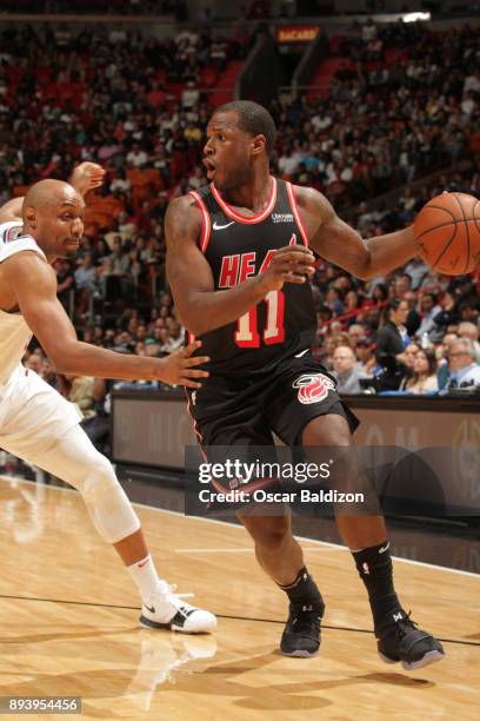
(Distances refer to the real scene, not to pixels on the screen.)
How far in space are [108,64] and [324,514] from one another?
38239 mm

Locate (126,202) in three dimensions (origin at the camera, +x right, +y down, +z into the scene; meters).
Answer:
(-2.30, -3.21, 45.53)

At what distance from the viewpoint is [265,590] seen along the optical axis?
466 inches

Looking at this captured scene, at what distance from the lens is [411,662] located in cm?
770

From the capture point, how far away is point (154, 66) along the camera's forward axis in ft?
186

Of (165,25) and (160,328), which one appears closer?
(160,328)

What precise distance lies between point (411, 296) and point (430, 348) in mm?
4107

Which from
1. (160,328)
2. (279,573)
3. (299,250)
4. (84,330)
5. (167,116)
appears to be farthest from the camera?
(167,116)

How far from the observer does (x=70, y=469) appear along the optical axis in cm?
967

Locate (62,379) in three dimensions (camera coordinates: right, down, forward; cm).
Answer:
(-227, 25, 2881)

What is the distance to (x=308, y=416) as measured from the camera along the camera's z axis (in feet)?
26.7

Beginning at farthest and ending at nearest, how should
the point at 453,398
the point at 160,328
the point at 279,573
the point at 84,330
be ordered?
the point at 84,330
the point at 160,328
the point at 453,398
the point at 279,573

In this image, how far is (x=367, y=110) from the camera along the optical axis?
145ft

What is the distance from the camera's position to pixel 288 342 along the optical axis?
28.0 ft

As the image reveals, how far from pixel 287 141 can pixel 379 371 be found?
77.4 feet

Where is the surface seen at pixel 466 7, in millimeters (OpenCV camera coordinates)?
(5375, -8362, 53250)

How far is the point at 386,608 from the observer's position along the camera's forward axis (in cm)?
791

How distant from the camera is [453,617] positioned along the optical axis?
34.4 ft

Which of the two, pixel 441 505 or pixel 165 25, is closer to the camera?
pixel 441 505

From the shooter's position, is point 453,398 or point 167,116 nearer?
point 453,398

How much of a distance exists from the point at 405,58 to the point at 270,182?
132 feet

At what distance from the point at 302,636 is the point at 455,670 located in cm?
73

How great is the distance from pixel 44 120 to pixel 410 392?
3420cm
